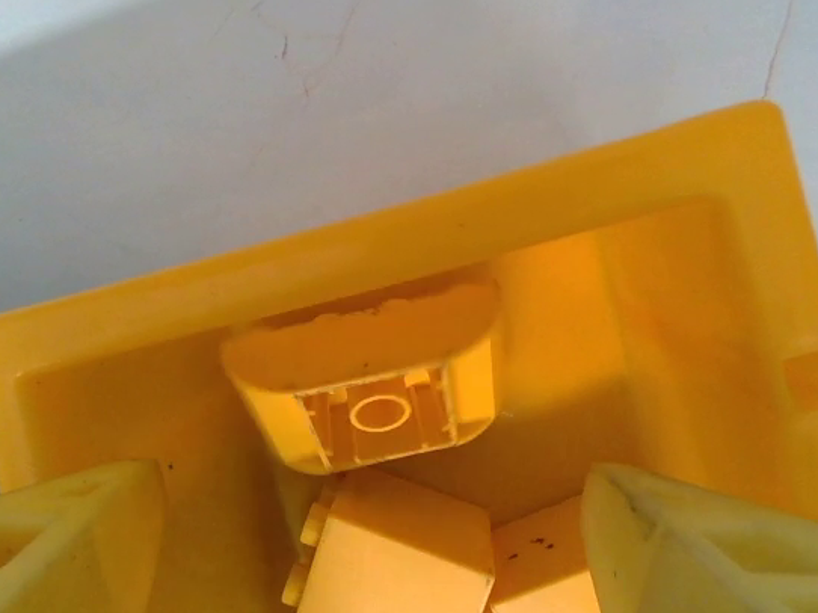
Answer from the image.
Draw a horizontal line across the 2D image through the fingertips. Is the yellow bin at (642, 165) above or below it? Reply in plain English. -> In the 2D image, the yellow bin at (642, 165) is above the fingertips.
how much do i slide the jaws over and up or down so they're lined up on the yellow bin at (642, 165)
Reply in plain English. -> Correction is 0.033 m to the right and 0.052 m up.
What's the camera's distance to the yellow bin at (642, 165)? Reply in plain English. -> 0.074 m or so.
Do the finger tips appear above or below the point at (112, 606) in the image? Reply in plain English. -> The finger tips appear above the point at (112, 606) in the image.
